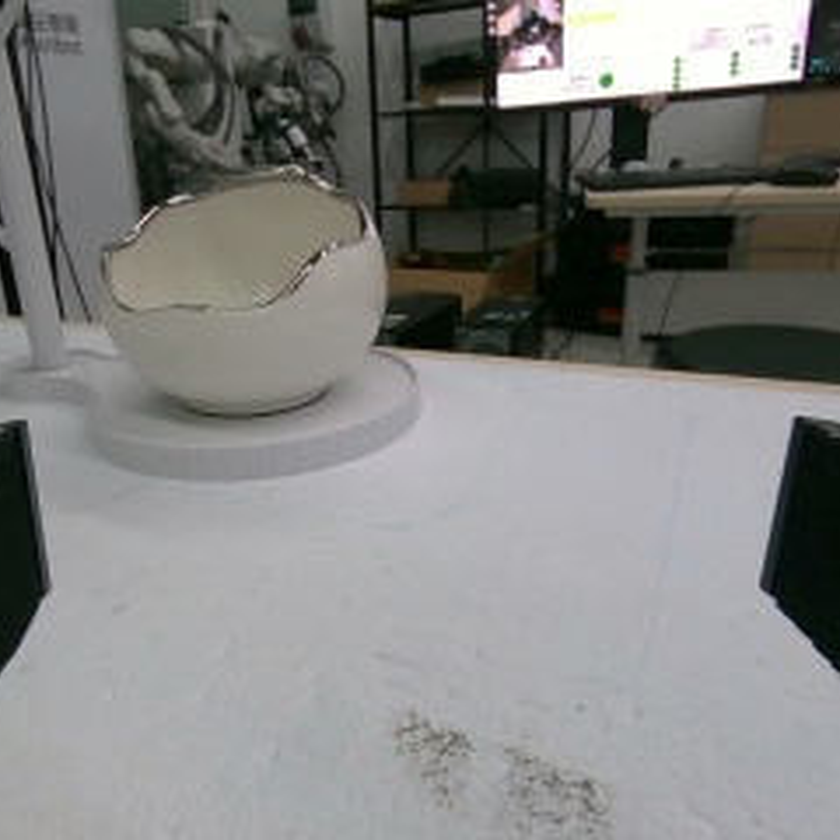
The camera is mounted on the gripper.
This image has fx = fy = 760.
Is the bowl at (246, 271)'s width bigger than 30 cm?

No

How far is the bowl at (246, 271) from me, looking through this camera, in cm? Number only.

40.0

